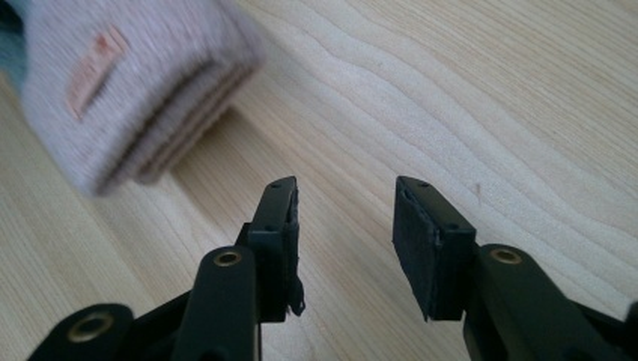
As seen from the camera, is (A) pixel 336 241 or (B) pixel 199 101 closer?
(B) pixel 199 101

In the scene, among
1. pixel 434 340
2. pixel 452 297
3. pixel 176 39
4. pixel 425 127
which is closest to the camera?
pixel 452 297

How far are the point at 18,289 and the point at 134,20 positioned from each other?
14.6 cm

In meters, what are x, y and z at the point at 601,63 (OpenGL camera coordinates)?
(0.130, 0.054, -0.150)

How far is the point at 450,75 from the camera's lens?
157 millimetres

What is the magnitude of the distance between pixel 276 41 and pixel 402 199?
0.12m

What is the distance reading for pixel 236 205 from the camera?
0.15 metres

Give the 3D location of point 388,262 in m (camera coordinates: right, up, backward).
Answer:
(0.030, -0.035, -0.141)

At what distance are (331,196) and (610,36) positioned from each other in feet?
0.49

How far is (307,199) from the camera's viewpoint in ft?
0.50

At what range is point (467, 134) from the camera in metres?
0.15

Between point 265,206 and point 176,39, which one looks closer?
point 265,206

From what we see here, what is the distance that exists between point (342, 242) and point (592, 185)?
109 millimetres

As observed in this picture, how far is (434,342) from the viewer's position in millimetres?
132

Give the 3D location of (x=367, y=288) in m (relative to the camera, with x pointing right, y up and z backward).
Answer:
(0.021, -0.046, -0.139)

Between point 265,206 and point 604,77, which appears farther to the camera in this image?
point 604,77

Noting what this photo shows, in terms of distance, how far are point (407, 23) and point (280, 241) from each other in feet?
0.47

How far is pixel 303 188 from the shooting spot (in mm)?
153

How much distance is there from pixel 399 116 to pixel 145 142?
110 millimetres

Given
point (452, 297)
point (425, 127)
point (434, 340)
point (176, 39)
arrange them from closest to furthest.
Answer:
point (452, 297) → point (176, 39) → point (434, 340) → point (425, 127)

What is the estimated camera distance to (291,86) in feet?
0.55

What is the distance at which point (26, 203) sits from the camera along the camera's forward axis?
6.73 inches

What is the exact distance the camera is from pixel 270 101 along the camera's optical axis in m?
0.17
